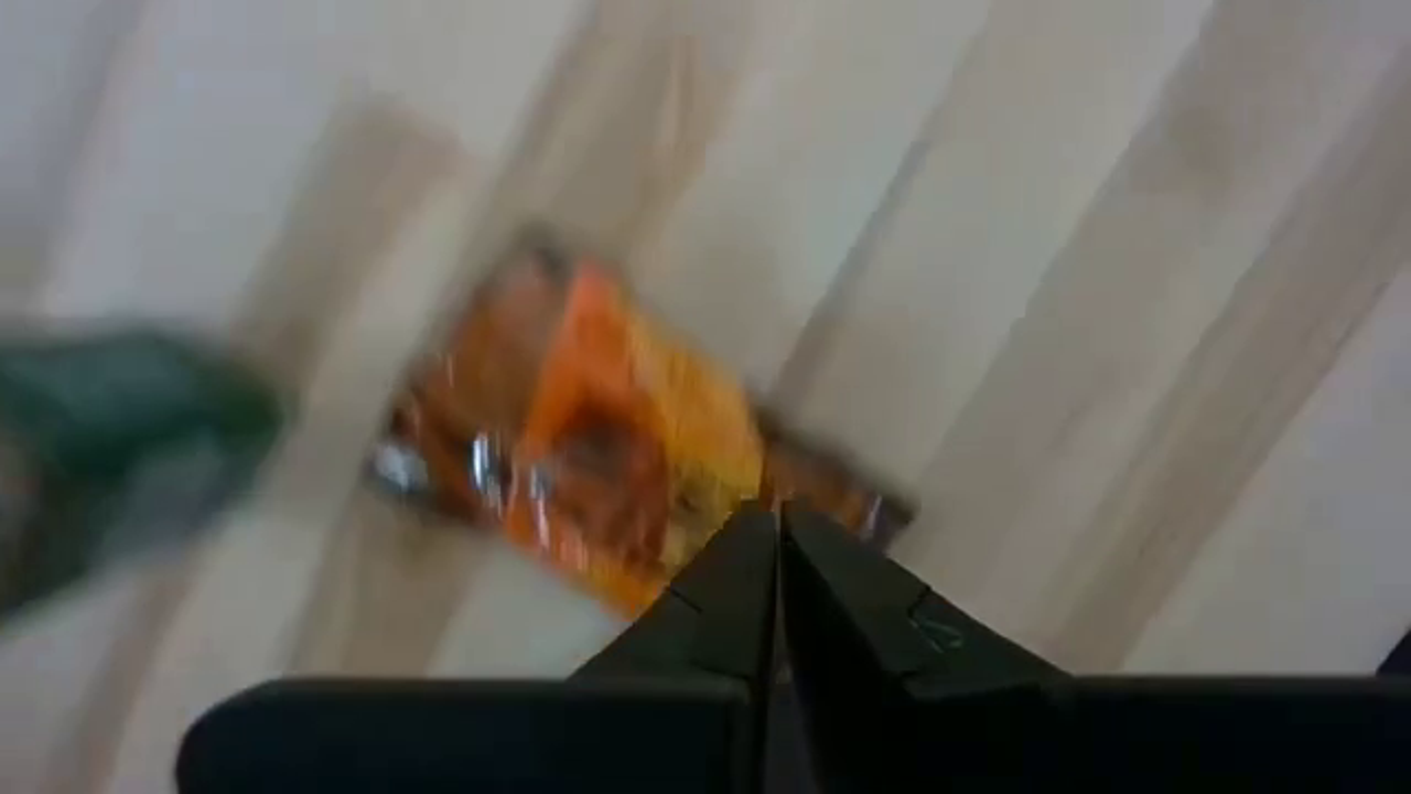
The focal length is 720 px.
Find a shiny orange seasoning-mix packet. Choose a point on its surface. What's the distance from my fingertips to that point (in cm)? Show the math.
Where the fingertips would meet: pixel (778, 529), depth ≈ 11.0 cm
Shiny orange seasoning-mix packet: pixel (576, 433), depth ≈ 17.7 cm
Forward = object depth - fingertip depth = 17.7 - 11.0 = 6.7 cm
Right of the fingertips ≈ -4.4 cm
Down from the fingertips ≈ -1.2 cm
Distance = √(forward² + right² + down²) = √(6.7² + (-4.4)² + (-1.2)²) = 8.1 cm
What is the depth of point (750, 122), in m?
0.177
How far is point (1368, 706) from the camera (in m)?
0.035
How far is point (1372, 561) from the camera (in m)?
0.196
